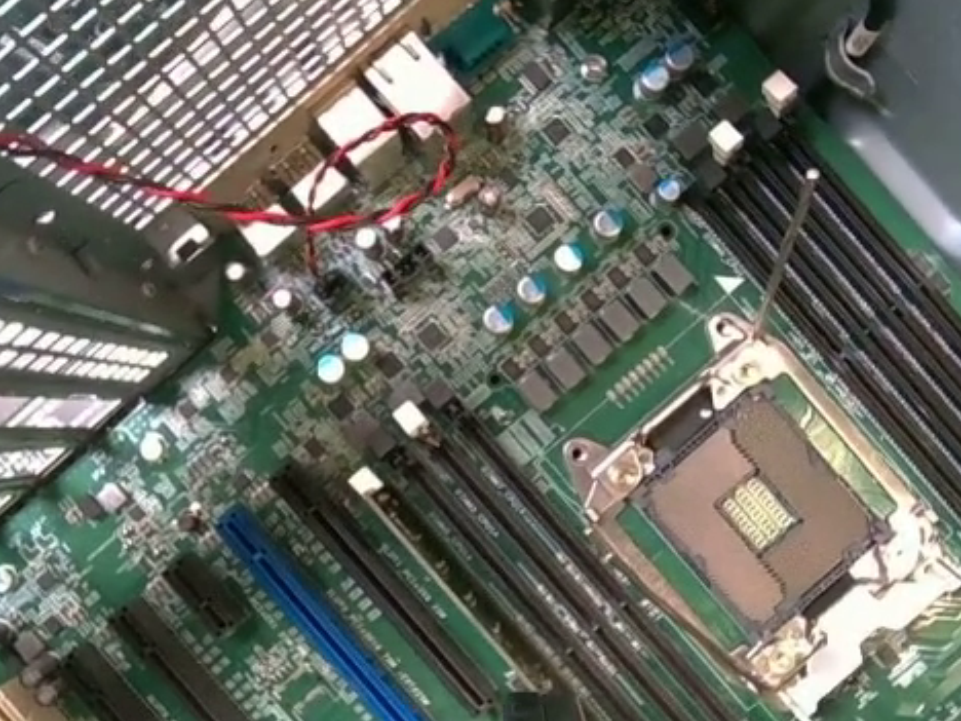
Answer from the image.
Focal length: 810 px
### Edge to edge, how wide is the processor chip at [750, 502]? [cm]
5.9

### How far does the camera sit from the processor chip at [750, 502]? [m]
0.237

